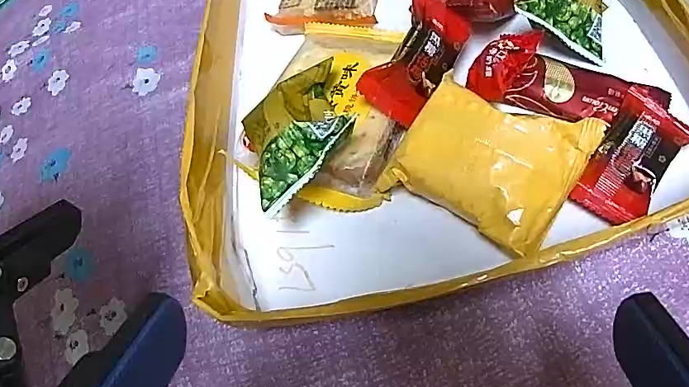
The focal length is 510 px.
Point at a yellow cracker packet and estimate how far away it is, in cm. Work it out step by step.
Pixel: (506, 170)
Edge pixels: (415, 121), (569, 192)
Apparent size = sqrt((569 - 415)^2 + (192 - 121)^2) = 170 px
True size ≈ 6.7 cm
Depth = focal length * true size / apparent size = 510 * 6.7 / 170 = 20.1 cm
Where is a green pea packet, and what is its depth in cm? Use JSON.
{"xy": [565, 2], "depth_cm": 22.7}
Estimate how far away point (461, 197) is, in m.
0.192
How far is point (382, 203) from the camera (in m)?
0.221
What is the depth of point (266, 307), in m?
0.203
